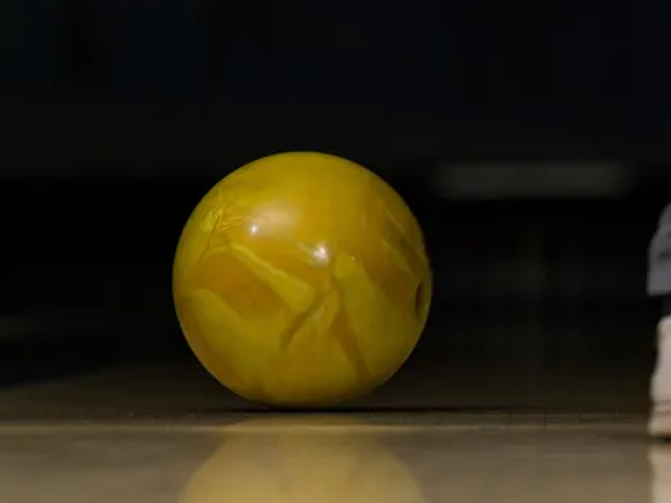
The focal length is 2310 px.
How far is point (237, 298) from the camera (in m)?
1.955
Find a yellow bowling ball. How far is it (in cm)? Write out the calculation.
Location: (301, 280)
Endpoints: (173, 283), (428, 280)
Apparent size = √((428 − 173)² + (283 − 280)²) = 255 px
True size ≈ 21.8 cm
Depth = focal length × true size ÷ apparent size = 2310 × 21.8 ÷ 255 = 197.5 cm
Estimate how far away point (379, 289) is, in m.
1.973
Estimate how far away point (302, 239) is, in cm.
195.5
